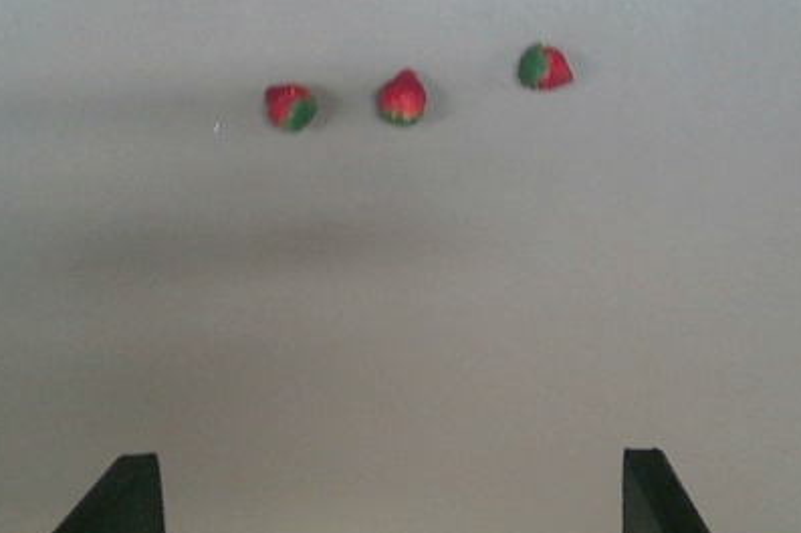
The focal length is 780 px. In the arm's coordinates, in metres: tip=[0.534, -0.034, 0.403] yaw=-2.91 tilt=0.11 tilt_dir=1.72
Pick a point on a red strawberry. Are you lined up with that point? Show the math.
Red strawberry: at (402, 99)
Spot straight below the gripper: (429, 134)
Gap right in the picture ≈ -0.017 m
Gap up in the picture ≈ 0.029 m
Picture right, in the arm's axes = (cos(yaw), sin(yaw)) = (cos(-2.91), sin(-2.91)) = (-0.973, -0.230)
Picture up, in the arm's axes = (-sin(yaw), cos(yaw)) = (0.230, -0.973)
Move = gap right × picture right + gap up × picture up = -0.017 × (-0.973, -0.230) + 0.029 × (0.230, -0.973) = (0.023, -0.024) m
Goal = tip + move = (0.534, -0.034) + (0.023, -0.024) = (0.557, -0.058) m
Length of the move = √(0.023² + (-0.024)²) = 0.033 m
Lined up (within 0.02 m)? 0.033 ≥ 0.02, so no
